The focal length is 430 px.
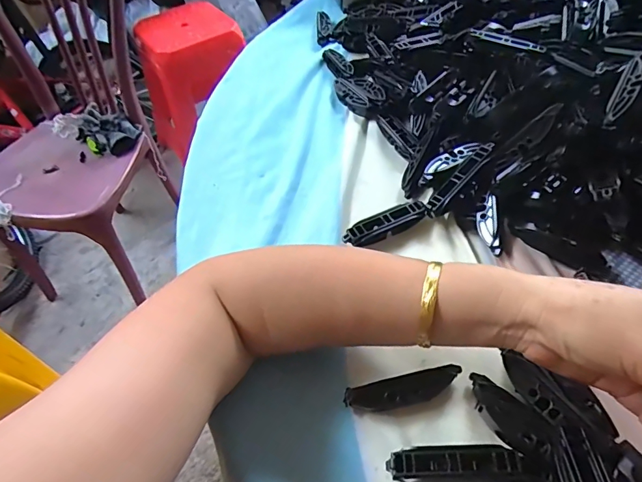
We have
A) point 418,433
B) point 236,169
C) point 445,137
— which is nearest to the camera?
point 418,433

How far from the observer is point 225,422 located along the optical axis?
0.976ft

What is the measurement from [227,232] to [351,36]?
336 mm

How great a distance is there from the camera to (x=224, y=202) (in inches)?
16.92

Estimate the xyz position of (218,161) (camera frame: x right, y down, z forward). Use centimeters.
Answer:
(-11.2, -8.6, 47.1)

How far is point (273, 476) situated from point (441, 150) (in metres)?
0.310

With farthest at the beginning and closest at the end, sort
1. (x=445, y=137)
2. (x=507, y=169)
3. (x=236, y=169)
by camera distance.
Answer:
(x=236, y=169) > (x=445, y=137) > (x=507, y=169)

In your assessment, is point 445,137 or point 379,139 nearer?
point 445,137

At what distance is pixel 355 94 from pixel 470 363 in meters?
0.328

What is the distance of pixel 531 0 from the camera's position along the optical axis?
0.476 metres

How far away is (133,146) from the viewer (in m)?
1.148

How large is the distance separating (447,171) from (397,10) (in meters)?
0.326

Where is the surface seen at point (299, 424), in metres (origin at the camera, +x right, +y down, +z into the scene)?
(-0.015, 0.126, 0.297)

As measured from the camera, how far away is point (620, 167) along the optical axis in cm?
35.9

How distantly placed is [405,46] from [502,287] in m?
0.345

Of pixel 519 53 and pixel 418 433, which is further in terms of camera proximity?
pixel 519 53

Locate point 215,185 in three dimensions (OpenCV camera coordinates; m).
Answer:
(-0.110, -0.057, 0.447)

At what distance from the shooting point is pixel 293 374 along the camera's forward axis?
0.311m

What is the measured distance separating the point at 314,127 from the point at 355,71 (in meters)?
0.118

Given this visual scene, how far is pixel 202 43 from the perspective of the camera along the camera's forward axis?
1.360 m

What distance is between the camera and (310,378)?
1.019 feet

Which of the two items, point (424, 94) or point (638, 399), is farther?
point (424, 94)

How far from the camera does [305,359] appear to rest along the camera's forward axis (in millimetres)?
315
